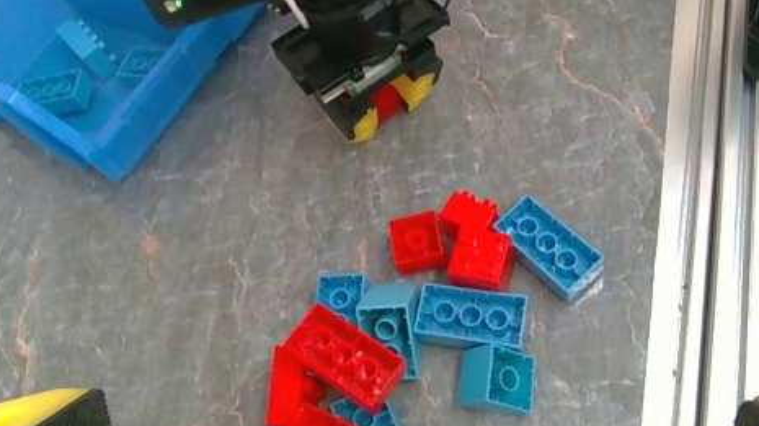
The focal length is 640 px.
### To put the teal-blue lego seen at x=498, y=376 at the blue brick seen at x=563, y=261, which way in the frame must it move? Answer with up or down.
up

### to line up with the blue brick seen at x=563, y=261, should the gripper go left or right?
right

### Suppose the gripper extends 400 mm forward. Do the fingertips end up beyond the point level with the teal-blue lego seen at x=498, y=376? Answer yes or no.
yes

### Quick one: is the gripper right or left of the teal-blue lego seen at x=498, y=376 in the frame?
left

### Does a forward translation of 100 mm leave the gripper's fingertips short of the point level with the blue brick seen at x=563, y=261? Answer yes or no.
yes

